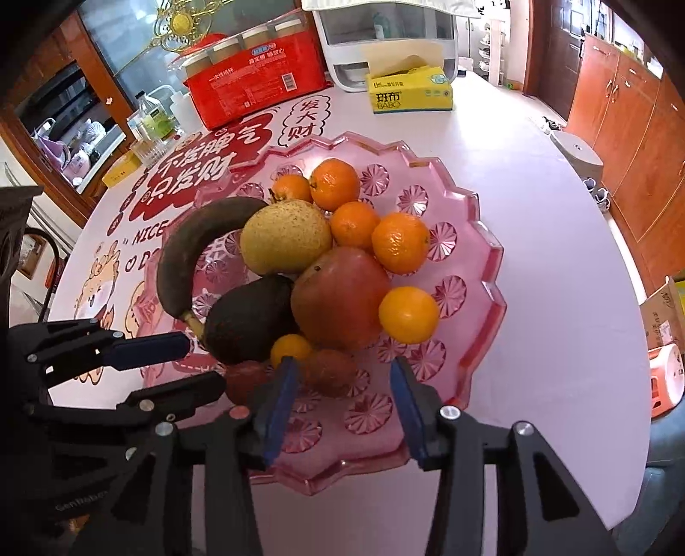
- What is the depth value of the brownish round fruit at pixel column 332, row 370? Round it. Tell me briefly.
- 15 cm.
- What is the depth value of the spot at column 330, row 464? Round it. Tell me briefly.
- 11 cm.
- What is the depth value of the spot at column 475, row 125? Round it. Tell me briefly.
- 30 cm.
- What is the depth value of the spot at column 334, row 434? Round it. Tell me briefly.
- 13 cm.
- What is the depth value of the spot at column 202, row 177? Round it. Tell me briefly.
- 36 cm.
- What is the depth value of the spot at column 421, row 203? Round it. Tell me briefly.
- 18 cm.
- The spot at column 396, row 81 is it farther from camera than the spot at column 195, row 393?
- yes
